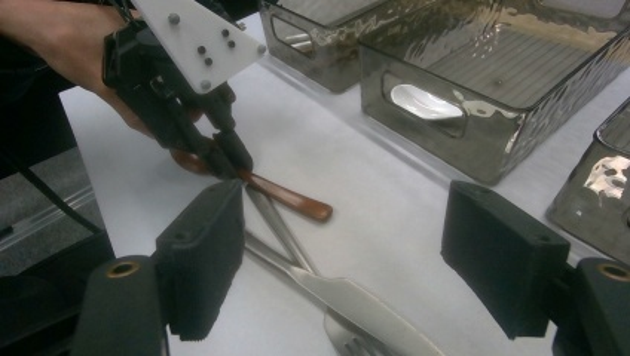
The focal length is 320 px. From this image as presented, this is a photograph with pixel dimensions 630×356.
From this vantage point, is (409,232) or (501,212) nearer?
(501,212)

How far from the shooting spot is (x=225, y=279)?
80 millimetres

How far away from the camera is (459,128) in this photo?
0.254 meters

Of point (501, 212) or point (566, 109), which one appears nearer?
point (501, 212)

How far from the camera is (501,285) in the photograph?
79 millimetres

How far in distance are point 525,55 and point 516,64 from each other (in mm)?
23

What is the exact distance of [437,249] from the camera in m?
0.227

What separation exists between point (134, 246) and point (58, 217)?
4.001 feet

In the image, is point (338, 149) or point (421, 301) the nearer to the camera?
point (421, 301)

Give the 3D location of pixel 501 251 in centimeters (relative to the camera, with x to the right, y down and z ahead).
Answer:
(4.5, 1.8, 7.8)

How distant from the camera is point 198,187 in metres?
0.296

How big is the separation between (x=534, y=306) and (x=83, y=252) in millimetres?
478

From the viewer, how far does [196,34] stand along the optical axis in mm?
184

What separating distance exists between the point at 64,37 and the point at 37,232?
1.282 meters

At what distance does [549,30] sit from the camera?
37.6 cm

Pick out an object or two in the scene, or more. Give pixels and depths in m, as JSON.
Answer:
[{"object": "knife", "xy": [357, 295], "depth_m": 0.204}]

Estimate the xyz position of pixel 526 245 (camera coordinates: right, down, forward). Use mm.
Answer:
(47, 15, 71)

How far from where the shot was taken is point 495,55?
14.56 inches
